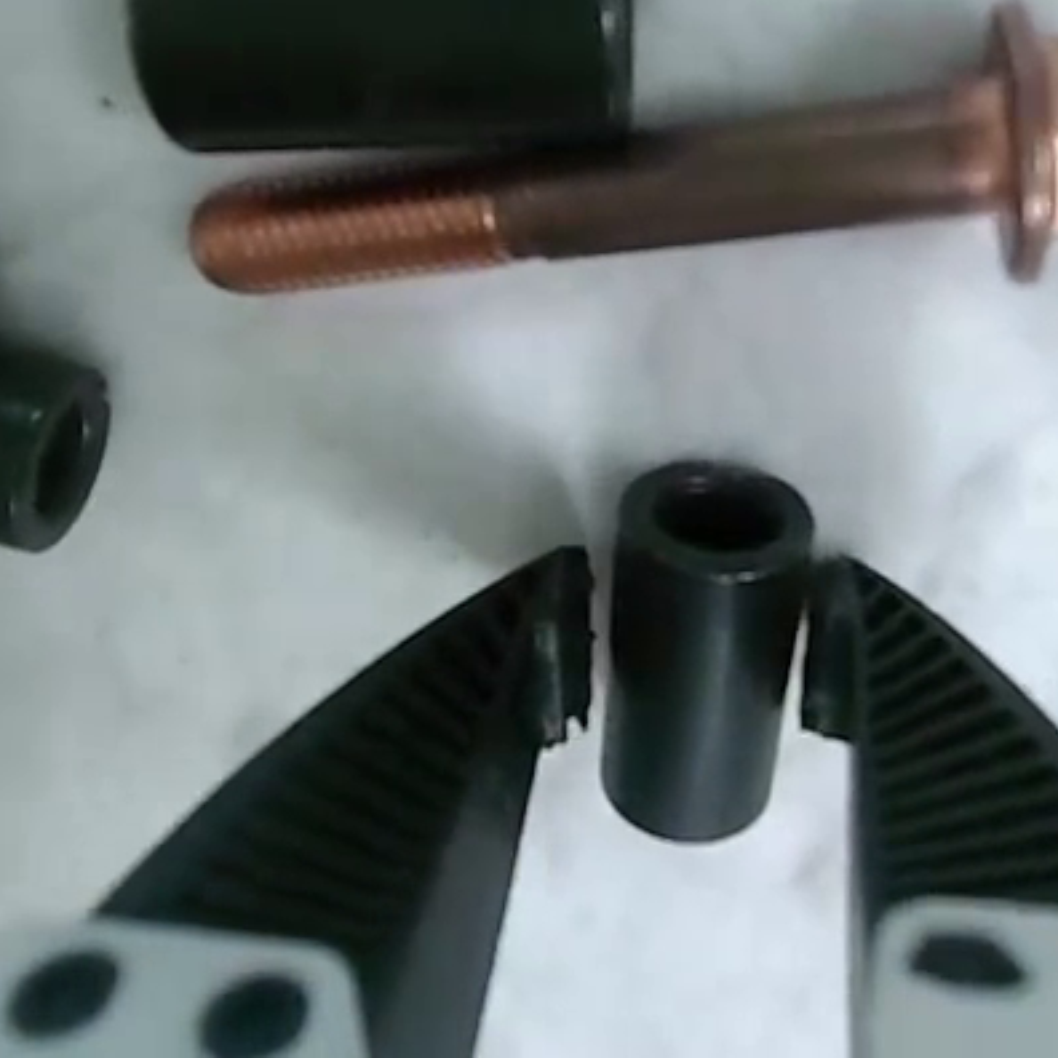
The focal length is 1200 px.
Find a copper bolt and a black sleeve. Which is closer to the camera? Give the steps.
Copper bolt: pixel (789, 180), depth: about 8.5 cm
Black sleeve: pixel (706, 642), depth: about 10.7 cm
Compare the depths: 8.5 < 10.7
Answer: copper bolt
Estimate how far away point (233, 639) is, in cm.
12.0
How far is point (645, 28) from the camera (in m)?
0.088
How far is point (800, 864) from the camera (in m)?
0.133
